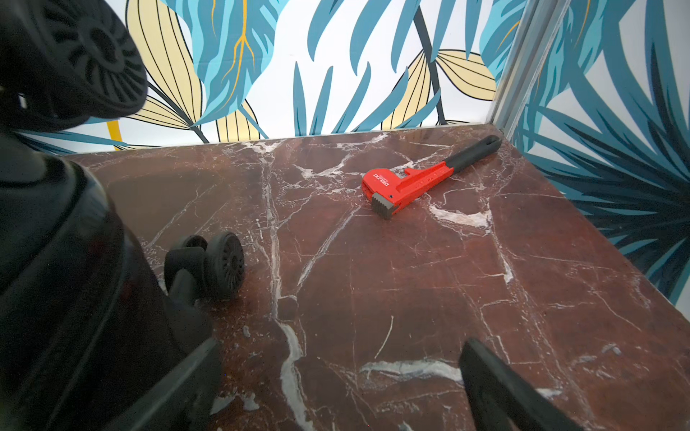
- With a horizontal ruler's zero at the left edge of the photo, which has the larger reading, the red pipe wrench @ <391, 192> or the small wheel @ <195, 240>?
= the red pipe wrench
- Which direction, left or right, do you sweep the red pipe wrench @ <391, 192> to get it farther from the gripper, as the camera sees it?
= right
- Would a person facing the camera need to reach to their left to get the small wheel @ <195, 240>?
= no
